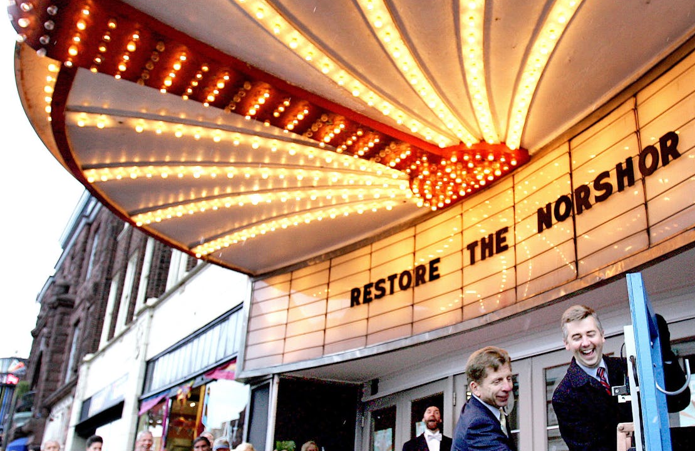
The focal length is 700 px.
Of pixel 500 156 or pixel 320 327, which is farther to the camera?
pixel 320 327

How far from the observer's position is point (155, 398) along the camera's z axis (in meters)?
17.1

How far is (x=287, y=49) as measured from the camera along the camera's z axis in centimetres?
607

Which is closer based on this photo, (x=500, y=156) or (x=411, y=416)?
(x=500, y=156)

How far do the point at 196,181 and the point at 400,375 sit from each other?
3.98 metres

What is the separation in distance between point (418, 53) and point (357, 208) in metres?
3.59

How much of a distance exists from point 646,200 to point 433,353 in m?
3.89

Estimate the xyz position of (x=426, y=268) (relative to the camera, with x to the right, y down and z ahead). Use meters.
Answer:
(1.01, 0.55, 8.92)

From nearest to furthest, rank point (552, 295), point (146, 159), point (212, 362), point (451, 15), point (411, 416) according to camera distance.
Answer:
point (451, 15), point (552, 295), point (146, 159), point (411, 416), point (212, 362)

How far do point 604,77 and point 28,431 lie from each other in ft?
128

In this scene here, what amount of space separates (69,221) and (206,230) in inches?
1486

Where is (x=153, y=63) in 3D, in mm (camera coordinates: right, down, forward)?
(-1695, -1411, 6146)

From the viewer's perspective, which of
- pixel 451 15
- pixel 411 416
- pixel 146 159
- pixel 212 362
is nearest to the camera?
pixel 451 15

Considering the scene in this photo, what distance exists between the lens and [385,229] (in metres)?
9.84

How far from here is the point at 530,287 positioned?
7141mm

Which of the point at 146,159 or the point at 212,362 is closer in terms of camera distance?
the point at 146,159

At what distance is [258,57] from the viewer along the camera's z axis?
20.5ft

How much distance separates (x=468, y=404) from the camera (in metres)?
3.79

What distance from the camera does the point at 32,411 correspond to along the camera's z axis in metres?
41.5

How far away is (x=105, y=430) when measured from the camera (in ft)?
71.8

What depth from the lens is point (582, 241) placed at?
21.5ft

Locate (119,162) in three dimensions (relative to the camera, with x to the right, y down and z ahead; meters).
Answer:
(-2.63, -0.73, 8.13)

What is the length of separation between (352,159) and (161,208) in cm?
300
